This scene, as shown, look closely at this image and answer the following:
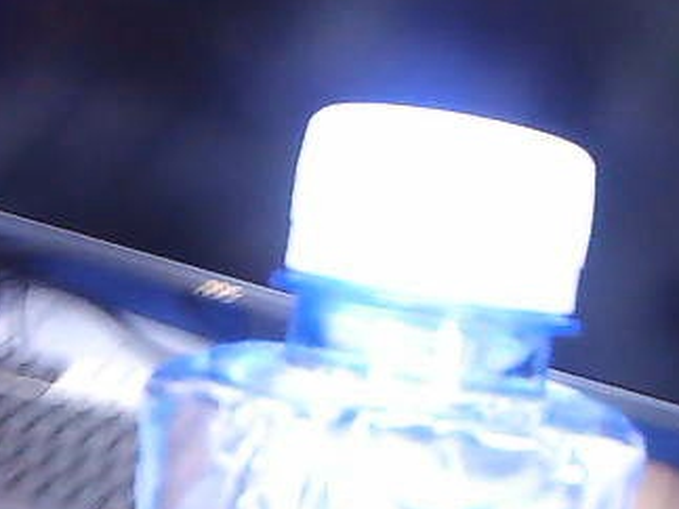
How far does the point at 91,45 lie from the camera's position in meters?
0.522

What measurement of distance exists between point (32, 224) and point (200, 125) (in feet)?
0.483

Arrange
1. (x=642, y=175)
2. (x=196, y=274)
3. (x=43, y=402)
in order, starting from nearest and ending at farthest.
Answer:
(x=642, y=175), (x=196, y=274), (x=43, y=402)

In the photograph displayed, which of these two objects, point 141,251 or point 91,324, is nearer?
point 141,251

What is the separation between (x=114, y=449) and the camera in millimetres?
647

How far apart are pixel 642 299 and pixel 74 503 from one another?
1.200ft

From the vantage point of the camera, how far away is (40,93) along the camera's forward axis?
553 millimetres

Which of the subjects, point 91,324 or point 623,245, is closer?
point 623,245

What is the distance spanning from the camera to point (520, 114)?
17.30 inches

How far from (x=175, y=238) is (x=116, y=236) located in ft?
0.132

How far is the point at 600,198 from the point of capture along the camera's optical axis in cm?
44.5

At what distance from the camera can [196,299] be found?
787mm

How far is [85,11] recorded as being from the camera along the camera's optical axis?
513 mm

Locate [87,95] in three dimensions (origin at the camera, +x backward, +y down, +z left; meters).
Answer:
(-0.541, -0.087, 0.137)

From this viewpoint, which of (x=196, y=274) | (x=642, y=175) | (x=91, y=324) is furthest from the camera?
(x=91, y=324)

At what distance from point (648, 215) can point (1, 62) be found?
1.187ft

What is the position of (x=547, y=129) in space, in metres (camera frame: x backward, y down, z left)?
(-0.437, -0.058, -0.097)

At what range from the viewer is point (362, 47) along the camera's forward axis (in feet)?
1.499

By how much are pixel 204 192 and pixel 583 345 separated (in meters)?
0.222

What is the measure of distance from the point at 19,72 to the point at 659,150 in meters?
0.350

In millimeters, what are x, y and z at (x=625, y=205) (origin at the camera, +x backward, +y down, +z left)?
(-441, -23, -135)

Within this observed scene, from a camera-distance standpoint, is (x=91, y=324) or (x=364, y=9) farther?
(x=91, y=324)

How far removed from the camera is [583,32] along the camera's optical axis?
0.409m
